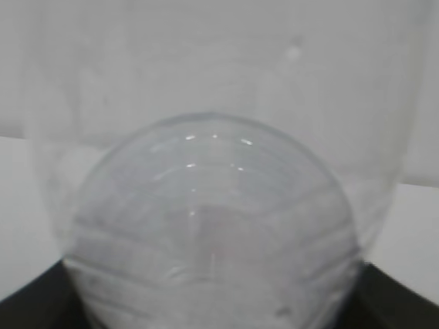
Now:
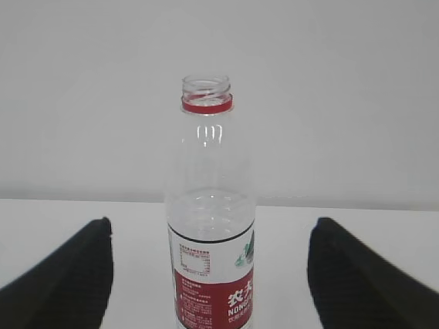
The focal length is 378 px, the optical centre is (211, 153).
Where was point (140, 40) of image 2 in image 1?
out of view
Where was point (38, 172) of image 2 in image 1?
out of view
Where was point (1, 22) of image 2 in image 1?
out of view
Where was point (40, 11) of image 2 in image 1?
out of view
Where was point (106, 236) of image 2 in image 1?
on the gripper
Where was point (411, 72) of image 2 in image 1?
out of view
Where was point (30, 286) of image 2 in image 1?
on the gripper
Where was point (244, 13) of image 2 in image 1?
out of view
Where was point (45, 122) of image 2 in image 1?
out of view
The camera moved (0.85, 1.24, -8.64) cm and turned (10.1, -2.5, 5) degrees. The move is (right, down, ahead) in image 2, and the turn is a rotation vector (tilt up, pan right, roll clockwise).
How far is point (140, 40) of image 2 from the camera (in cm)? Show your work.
Same point in image 1: out of view, so can't triangulate
Depth by eye ≈ 43.5 cm
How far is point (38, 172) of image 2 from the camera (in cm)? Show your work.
Same point in image 1: out of view, so can't triangulate
Depth by eye ≈ 53.1 cm
